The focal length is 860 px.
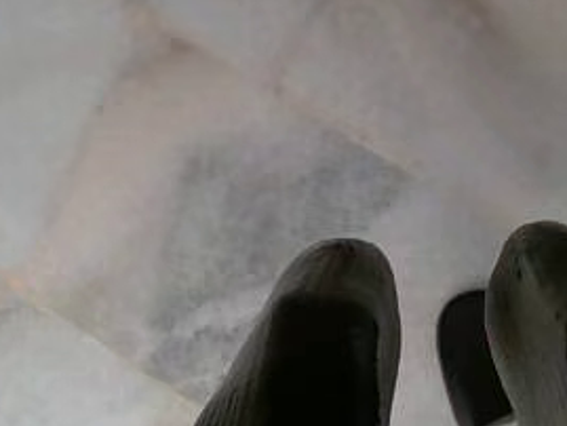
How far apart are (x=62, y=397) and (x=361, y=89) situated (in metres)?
0.345

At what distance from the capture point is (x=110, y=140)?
0.710m

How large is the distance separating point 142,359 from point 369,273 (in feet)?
2.046

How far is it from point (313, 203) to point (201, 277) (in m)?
0.107

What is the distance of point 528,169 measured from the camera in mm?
629

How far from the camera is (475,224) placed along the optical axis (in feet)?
2.087

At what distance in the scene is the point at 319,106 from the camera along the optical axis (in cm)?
66.9

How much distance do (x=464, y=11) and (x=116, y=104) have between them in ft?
0.946

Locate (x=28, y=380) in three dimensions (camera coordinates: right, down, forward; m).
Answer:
(-0.204, 0.136, 0.720)

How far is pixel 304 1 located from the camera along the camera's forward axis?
2.214 ft

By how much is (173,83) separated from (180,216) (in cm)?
10.7

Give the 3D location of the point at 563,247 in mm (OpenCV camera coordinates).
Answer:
(29, 4, 86)

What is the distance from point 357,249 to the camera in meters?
0.099

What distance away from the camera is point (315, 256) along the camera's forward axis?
0.329ft

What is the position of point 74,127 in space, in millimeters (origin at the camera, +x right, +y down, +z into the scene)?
(-168, -70, 718)

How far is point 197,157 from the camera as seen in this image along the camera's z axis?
691mm

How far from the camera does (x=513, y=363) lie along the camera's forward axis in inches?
3.55

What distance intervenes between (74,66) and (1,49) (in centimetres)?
6.9
